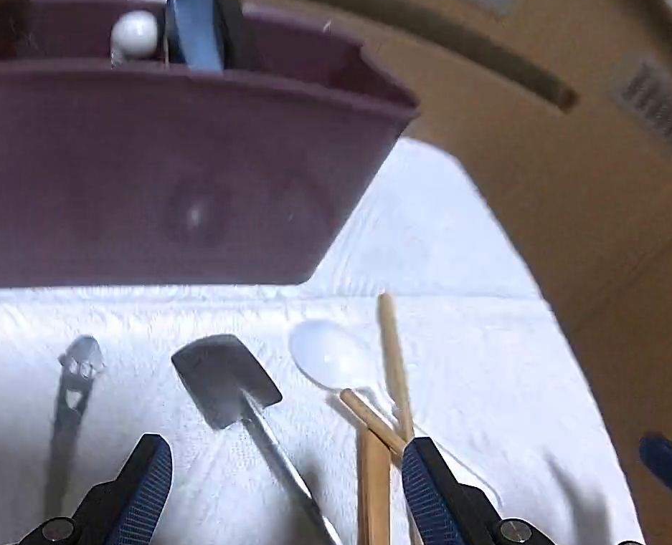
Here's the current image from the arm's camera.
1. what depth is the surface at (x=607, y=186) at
Depth: 0.530 metres.
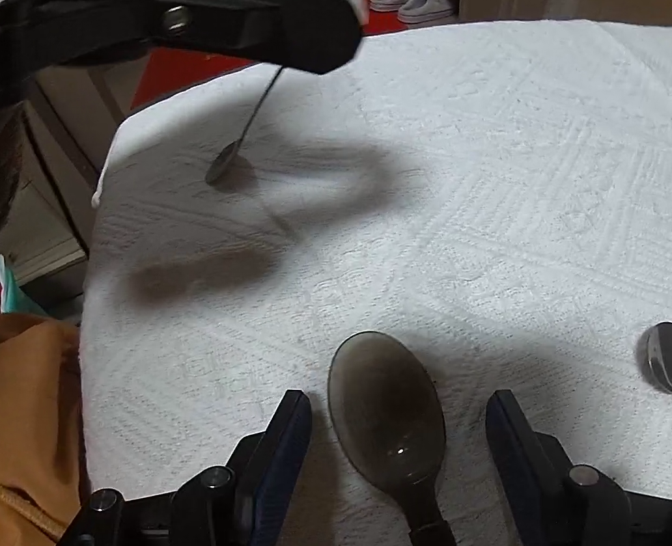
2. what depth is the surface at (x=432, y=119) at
Depth: 0.181 metres.
